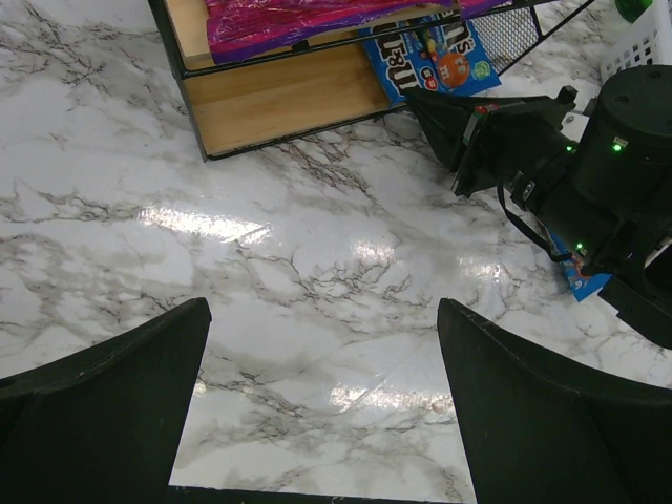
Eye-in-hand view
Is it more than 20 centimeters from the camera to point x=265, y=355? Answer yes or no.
Yes.

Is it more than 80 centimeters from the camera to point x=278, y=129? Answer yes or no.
No.

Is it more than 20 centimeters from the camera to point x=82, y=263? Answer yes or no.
Yes.

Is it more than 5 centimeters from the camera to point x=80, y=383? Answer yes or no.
Yes.

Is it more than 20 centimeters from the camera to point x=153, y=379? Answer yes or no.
No.

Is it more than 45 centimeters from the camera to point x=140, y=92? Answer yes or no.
No.

